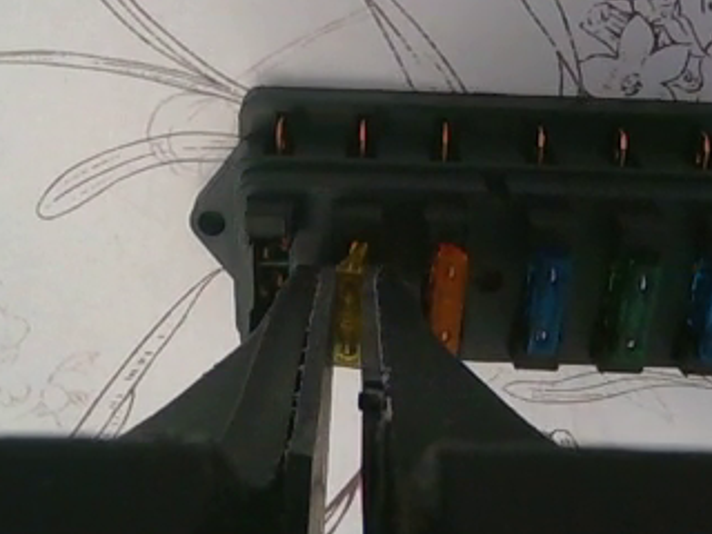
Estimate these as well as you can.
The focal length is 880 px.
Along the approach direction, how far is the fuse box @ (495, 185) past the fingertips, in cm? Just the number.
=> 1.6
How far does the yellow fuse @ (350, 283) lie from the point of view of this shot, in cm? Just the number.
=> 13.3
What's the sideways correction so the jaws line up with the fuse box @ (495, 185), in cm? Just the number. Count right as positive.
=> +3.0
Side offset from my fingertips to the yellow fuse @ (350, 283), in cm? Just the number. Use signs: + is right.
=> +0.5
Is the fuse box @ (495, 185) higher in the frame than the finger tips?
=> yes
